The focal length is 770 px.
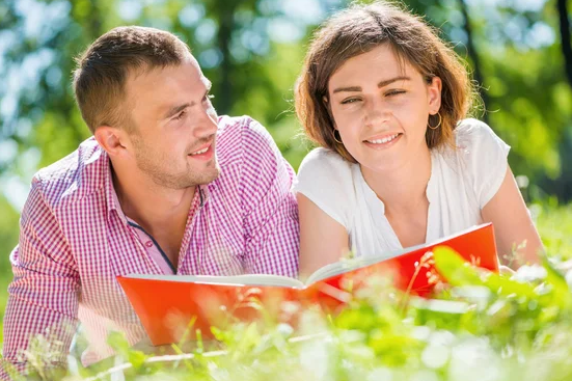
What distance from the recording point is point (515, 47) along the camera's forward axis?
14.5 m

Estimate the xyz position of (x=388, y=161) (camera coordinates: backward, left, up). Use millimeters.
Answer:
(-3062, -409, 116)

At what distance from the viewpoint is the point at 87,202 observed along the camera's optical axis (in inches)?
128

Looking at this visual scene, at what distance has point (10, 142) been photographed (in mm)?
15041

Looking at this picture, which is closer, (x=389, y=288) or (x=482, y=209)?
(x=389, y=288)

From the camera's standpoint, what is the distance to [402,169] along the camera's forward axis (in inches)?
129

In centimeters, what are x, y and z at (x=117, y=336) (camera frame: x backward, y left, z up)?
(-143, 31, -27)

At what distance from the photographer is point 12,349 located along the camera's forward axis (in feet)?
9.80

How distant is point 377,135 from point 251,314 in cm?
113

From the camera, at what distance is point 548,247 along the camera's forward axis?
4.19 m

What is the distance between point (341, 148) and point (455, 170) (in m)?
0.52

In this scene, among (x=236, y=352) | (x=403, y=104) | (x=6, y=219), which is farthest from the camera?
(x=6, y=219)

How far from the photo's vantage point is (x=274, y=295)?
6.38 ft

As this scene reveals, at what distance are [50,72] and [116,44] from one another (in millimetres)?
12074

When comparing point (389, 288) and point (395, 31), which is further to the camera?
point (395, 31)

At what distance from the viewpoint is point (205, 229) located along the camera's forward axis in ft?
10.9

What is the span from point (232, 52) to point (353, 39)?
12.2 meters

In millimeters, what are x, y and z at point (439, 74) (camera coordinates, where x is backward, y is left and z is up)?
(-3400, -678, 513)

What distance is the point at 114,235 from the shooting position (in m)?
3.28

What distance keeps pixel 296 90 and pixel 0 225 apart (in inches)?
1072

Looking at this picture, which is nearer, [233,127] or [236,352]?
[236,352]

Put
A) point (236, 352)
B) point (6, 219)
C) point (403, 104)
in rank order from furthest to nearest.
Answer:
point (6, 219), point (403, 104), point (236, 352)

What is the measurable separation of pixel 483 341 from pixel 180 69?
2355 mm
